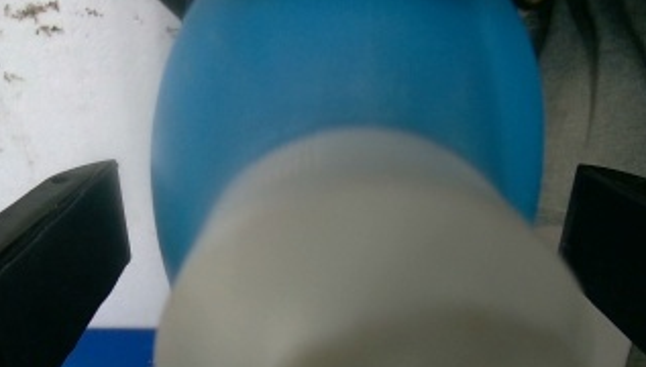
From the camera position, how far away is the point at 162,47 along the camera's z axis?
22.6 centimetres

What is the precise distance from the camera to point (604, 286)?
8.6cm

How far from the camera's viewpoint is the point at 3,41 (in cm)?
22.4

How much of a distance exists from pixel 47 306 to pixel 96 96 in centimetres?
19.9

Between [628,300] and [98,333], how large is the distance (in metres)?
0.303

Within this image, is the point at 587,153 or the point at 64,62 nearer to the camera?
the point at 64,62

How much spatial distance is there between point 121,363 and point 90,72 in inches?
6.86

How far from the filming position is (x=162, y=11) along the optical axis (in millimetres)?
219

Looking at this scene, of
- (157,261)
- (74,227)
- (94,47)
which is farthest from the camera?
(157,261)

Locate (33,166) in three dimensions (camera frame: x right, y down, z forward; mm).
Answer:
(-172, -10, 251)

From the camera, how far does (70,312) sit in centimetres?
7.5

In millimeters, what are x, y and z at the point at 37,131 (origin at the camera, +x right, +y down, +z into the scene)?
(-164, -30, 243)

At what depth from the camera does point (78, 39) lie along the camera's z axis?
0.224 meters

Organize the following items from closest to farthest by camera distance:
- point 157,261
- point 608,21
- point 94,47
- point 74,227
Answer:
1. point 74,227
2. point 94,47
3. point 157,261
4. point 608,21

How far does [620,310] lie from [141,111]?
0.749ft

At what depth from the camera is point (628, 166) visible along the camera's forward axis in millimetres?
364

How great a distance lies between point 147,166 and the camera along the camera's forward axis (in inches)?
9.90

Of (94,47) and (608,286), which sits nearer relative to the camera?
(608,286)

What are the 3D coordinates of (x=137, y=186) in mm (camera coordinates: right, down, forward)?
(-110, 2, 256)

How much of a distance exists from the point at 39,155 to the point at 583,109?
1.310ft

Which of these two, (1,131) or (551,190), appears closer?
(1,131)

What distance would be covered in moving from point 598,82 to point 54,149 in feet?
1.319

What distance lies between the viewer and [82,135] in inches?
9.63
